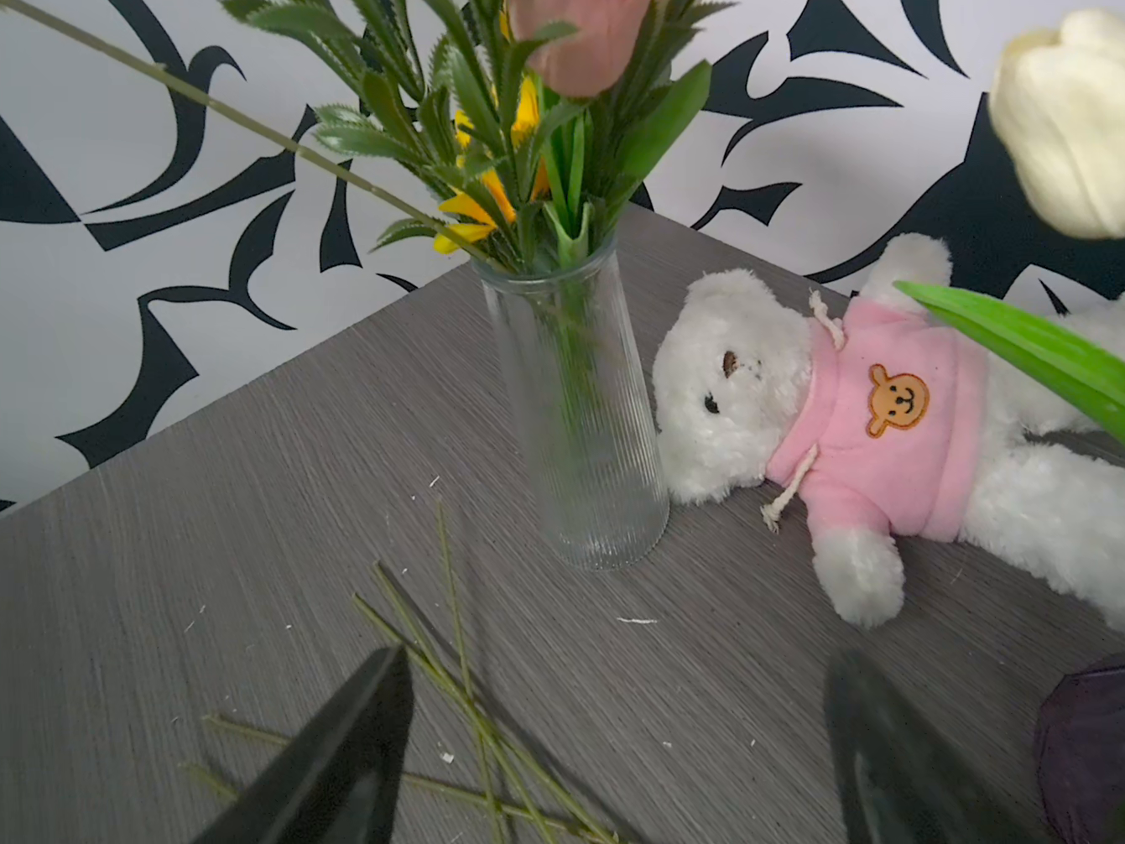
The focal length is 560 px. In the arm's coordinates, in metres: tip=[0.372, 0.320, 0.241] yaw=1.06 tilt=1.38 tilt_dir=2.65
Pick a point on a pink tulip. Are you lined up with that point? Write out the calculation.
Pink tulip: pixel (582, 6)
Where the gripper would land if it went straight down: below the image
Offset right in the image ≈ -0.006 m
Offset up in the image ≈ 0.113 m
Image right, in the arm's axes = (cos(yaw), sin(yaw)) = (cos(1.06), sin(1.06)) = (0.489, 0.872)
Image up, in the arm's axes = (-sin(yaw), cos(yaw)) = (-0.872, 0.489)
Move = offset right * image right + offset up * image up = -0.006 * (0.489, 0.872) + 0.113 * (-0.872, 0.489) = (-0.101, 0.050) m
New position = tip + move = (0.372, 0.320) + (-0.101, 0.050) = (0.271, 0.370) m
Length of the move = sqrt((-0.101)^2 + 0.050^2) = 0.113 m
Lined up (within 0.02 m)? 0.113 >= 0.02, so no
